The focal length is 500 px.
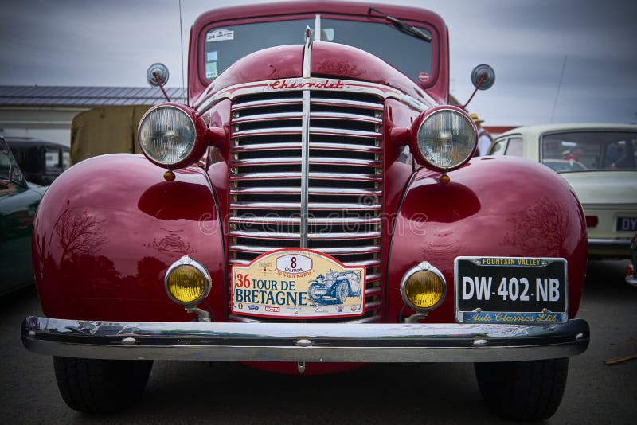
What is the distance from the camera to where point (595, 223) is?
15.9ft

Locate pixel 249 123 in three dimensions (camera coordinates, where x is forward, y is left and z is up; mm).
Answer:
(2215, 307, 396)

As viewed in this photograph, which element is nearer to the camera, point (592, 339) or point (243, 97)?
point (243, 97)

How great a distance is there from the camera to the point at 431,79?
3740 mm

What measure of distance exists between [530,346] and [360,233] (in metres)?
0.77

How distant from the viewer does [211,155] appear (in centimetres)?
242

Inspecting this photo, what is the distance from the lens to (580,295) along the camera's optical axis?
6.48 feet

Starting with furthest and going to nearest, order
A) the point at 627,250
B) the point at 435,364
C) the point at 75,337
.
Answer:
the point at 627,250, the point at 435,364, the point at 75,337

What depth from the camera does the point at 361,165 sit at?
2.17 metres

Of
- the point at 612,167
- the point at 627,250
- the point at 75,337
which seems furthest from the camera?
the point at 612,167

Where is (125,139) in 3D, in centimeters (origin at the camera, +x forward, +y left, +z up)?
(661, 257, 97)

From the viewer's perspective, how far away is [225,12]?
385cm

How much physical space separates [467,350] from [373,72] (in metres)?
1.30

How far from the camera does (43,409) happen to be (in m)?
2.45

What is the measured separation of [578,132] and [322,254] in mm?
4998

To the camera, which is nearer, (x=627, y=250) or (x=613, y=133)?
(x=627, y=250)

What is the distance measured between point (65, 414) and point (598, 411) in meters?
2.61

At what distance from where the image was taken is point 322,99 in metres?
2.15

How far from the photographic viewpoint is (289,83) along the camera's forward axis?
216cm

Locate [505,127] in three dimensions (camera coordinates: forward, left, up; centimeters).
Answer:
(2988, -1123, 510)

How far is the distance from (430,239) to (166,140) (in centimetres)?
117

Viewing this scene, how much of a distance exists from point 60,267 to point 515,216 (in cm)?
182

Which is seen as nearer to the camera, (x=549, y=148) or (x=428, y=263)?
(x=428, y=263)
